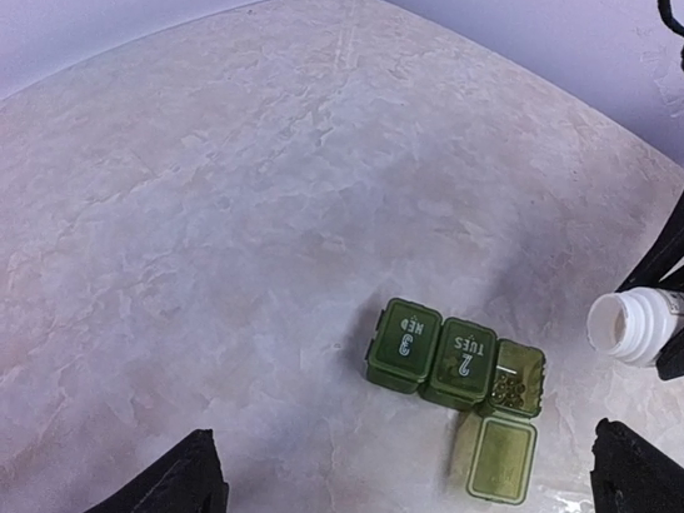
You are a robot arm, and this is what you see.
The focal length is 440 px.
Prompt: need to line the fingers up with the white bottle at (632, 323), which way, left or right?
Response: right

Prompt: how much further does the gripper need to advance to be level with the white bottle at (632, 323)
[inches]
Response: 2.2 in

